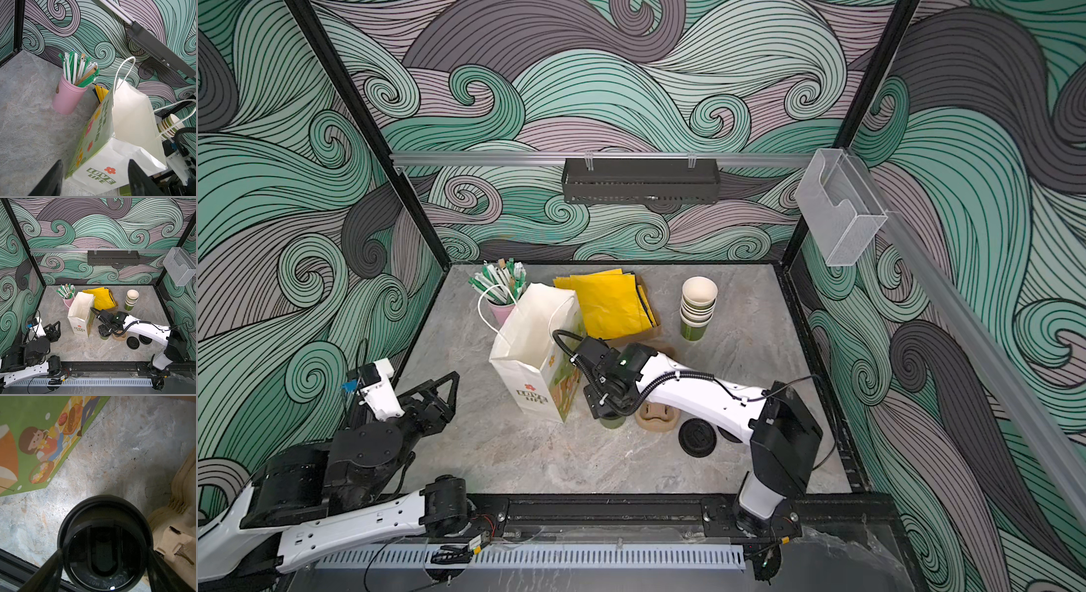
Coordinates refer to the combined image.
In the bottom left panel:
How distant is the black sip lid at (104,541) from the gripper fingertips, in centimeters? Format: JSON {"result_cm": 1.9}
